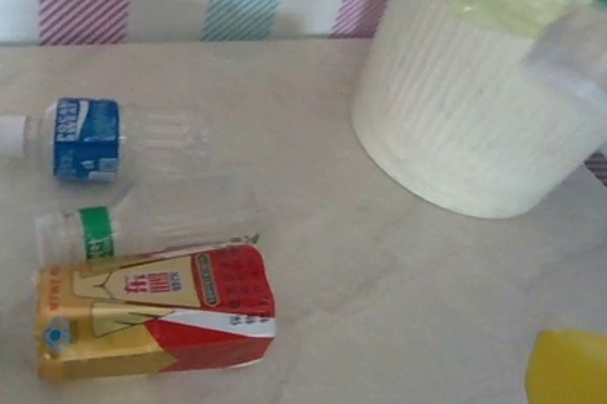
**Which is nearer to bumping into the bottom border of the picture: the red-and-gold bottle at <159, 311> or the green-label bottle at <129, 228>?**
the red-and-gold bottle

**Suppose a robot drags the bin at <463, 130> a little to the left. Relative to the image, is that away from the centre or toward the centre?**
toward the centre

**Coming at the red-and-gold bottle at <159, 311> from the side nearest the gripper: is that from the right or left in the image?**
right

